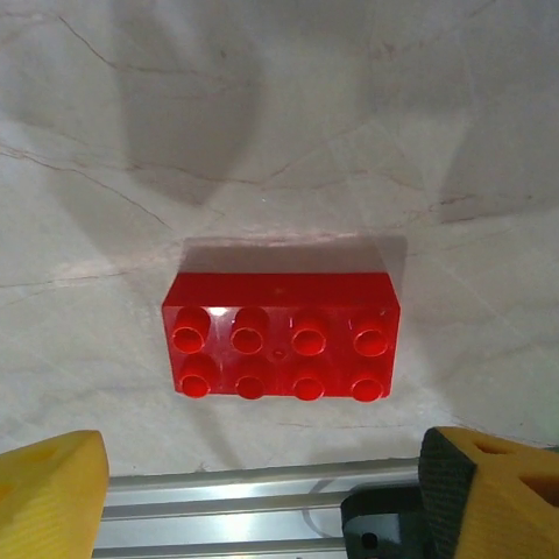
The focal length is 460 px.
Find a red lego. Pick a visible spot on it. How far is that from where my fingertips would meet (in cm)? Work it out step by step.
Where the fingertips would meet: pixel (263, 453), depth ≈ 9.3 cm
Red lego: pixel (306, 337), depth ≈ 12.4 cm
Ahead = object depth − fingertip depth = 12.4 − 9.3 = 3.1 cm
Right of the fingertips ≈ 1.2 cm
Down from the fingertips ≈ -2.0 cm
Distance = √(ahead² + right² + down²) = √(3.1² + 1.2² + (-2.0)²) = 3.9 cm
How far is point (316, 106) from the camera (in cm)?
11.4
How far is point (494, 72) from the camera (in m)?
0.108
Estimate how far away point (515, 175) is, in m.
0.119
